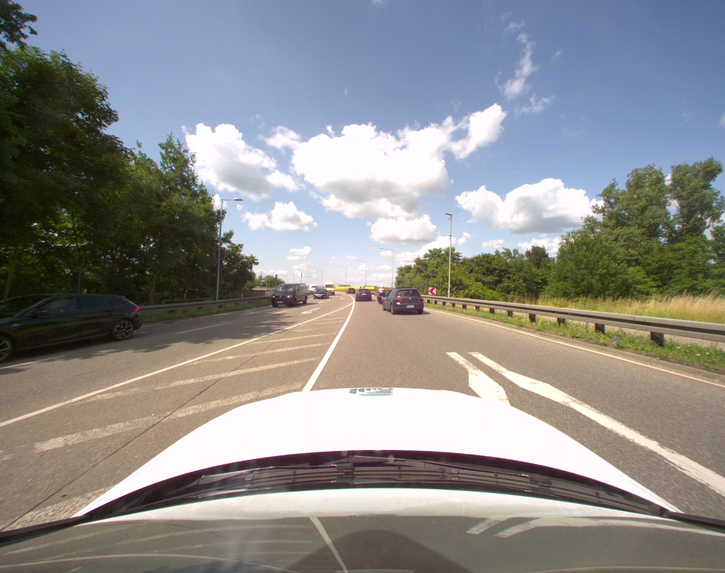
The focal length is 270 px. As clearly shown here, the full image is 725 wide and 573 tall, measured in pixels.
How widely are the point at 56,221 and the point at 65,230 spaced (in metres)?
9.30

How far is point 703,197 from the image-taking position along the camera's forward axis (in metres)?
37.8

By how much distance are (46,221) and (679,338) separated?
62.4 ft

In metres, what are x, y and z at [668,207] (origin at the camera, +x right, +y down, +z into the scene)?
(54.84, -13.85, 49.36)

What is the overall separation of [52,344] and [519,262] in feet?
181

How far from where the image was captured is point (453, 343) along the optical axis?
7.24 m

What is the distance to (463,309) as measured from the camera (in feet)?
47.6

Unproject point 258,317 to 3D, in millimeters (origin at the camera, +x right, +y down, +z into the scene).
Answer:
(-5942, 1728, 14722)

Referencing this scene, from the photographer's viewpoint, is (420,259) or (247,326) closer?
(247,326)

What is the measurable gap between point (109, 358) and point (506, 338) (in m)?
10.1

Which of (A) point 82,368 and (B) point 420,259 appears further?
(B) point 420,259

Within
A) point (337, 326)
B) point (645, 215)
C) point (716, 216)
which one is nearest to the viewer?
point (337, 326)

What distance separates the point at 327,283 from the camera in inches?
2084

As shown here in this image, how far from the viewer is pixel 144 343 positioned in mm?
7815

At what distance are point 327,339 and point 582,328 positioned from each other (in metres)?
7.20

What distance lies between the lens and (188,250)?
78.4ft

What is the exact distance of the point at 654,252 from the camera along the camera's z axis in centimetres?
4010

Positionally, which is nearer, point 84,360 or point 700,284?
point 84,360

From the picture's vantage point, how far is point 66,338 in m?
6.92

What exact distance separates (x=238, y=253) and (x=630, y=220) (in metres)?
71.5

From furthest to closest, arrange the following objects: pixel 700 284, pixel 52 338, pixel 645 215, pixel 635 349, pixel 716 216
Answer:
pixel 645 215
pixel 716 216
pixel 700 284
pixel 52 338
pixel 635 349

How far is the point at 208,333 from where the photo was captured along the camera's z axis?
368 inches

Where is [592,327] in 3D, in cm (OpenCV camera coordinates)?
(644, 121, 777)
